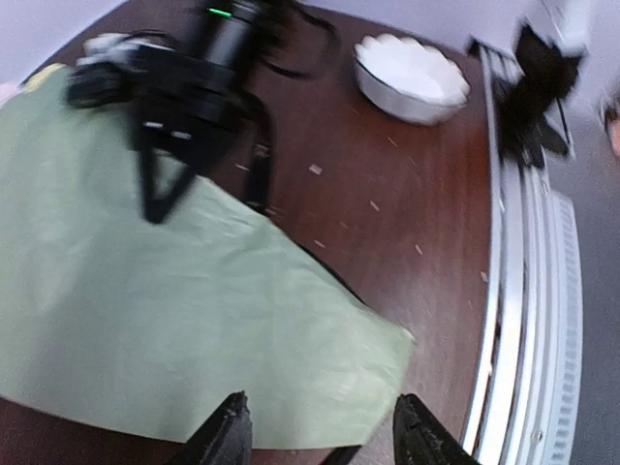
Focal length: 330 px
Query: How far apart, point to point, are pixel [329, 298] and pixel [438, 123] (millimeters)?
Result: Roughly 272 mm.
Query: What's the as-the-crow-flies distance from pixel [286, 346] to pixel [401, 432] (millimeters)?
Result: Roughly 116 mm.
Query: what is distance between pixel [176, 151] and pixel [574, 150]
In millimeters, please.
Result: Roughly 525 mm.
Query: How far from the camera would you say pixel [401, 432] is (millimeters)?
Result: Roughly 83 mm.
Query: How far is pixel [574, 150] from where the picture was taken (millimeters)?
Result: Roughly 378 mm.
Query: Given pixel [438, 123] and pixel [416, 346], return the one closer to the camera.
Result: Pixel [416, 346].
